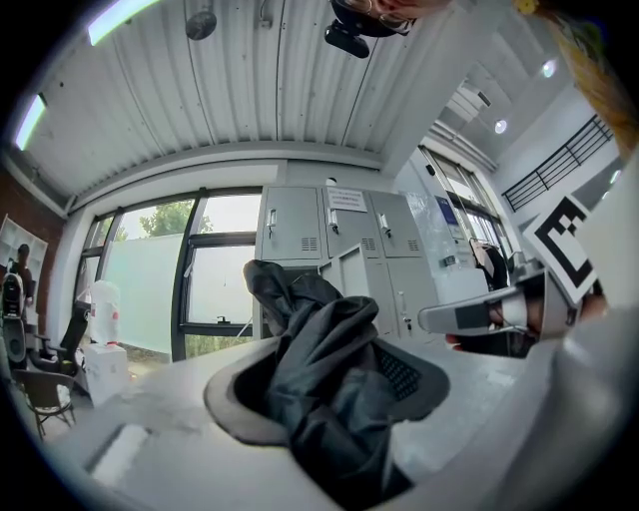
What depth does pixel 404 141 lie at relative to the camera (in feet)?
3.675

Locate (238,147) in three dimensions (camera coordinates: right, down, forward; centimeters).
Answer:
(-86.1, -113.5, 123.6)

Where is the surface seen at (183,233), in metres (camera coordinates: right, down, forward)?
(-1.457, -0.251, 1.250)

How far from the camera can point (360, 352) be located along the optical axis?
0.085 m

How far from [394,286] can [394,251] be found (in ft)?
0.613

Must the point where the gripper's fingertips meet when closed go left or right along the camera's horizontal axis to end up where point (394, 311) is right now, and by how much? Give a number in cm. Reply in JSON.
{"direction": "right", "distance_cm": 32.0}

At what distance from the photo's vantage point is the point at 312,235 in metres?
0.679

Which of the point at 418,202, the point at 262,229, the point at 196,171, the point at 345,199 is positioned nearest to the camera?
the point at 262,229

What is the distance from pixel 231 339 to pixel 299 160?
1.853m

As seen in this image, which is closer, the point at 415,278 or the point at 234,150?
the point at 415,278

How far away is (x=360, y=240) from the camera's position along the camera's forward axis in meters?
0.709

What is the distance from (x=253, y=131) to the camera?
3.922 feet

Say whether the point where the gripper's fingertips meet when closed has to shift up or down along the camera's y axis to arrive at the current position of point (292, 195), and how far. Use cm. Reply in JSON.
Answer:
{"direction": "up", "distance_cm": 37.2}

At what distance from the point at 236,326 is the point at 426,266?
1.417 meters

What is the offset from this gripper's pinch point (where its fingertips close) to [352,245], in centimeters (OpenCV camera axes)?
(13.9, -10.8, 58.2)

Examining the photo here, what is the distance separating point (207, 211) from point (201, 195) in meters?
0.210

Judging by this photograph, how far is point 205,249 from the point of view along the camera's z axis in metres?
1.249

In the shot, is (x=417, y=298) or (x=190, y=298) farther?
(x=190, y=298)

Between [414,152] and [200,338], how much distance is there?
3.855 metres

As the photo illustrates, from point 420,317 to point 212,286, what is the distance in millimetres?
1493

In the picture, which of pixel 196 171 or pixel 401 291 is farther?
pixel 196 171

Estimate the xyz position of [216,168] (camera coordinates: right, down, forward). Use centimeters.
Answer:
(-109.1, -92.1, 124.1)

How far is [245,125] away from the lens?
3.662 feet

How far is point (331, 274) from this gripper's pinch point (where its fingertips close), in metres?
0.449

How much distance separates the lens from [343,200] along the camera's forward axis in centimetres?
77.1

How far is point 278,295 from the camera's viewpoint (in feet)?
0.396

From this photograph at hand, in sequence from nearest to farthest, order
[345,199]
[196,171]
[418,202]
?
1. [345,199]
2. [418,202]
3. [196,171]
